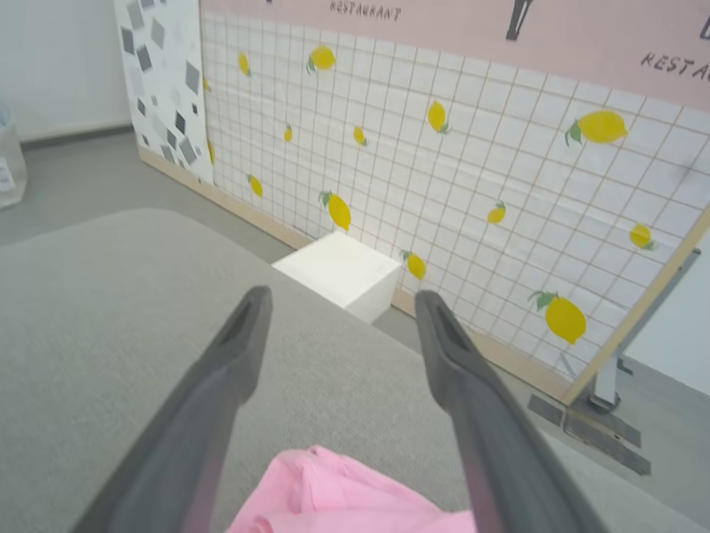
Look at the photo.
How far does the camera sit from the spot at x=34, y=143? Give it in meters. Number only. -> 1.541
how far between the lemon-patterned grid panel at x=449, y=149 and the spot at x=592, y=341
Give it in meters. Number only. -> 0.473
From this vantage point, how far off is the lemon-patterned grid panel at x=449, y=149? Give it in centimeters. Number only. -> 76.4
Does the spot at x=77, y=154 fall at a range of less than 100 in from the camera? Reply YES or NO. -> YES
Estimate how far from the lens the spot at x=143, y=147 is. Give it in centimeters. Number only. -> 153.2
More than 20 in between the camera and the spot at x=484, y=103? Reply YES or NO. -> YES
